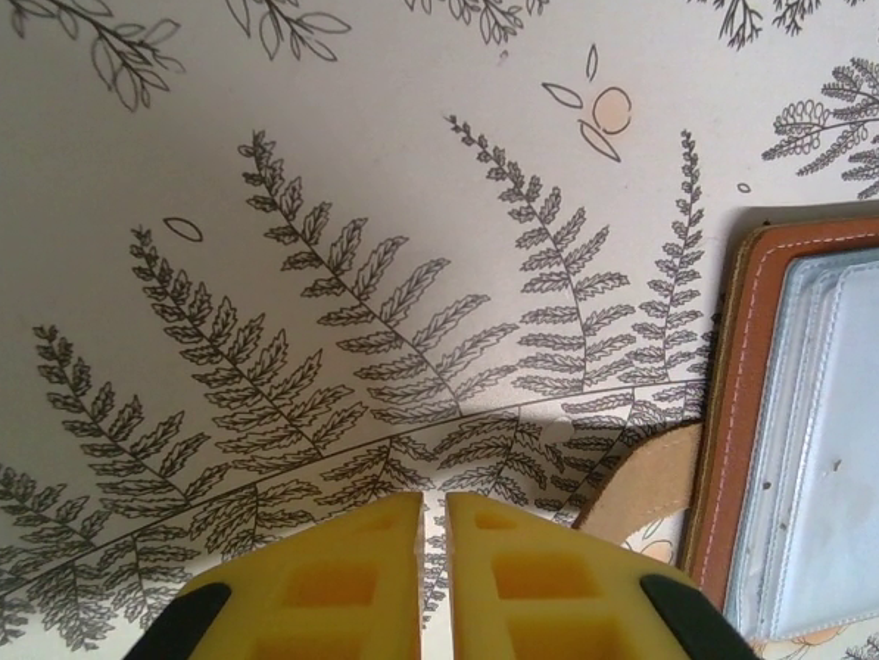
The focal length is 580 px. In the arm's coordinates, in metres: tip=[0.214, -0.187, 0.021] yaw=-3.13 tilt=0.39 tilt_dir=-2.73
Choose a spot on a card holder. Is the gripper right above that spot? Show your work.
Card holder: pixel (810, 570)
Going straight down, the gripper lands at: (416, 484)
Error right in the picture ≈ 0.094 m
Error up in the picture ≈ -0.041 m
Picture right, in the arm's axes = (cos(yaw), sin(yaw)) = (cos(-3.13), sin(-3.13)) = (-1.000, -0.012)
Picture up, in the arm's axes = (-sin(yaw), cos(yaw)) = (0.012, -1.000)
Move = error right × picture right + error up × picture up = 0.094 × (-1.000, -0.012) + (-0.041) × (0.012, -1.000) = (-0.094, 0.040) m
Goal = tip + move = (0.214, -0.187) + (-0.094, 0.040) = (0.120, -0.147) m
Distance to move = √((-0.094)² + 0.040²) = 0.102 m
Lined up (within 0.02 m)? 0.102 ≥ 0.02, so no
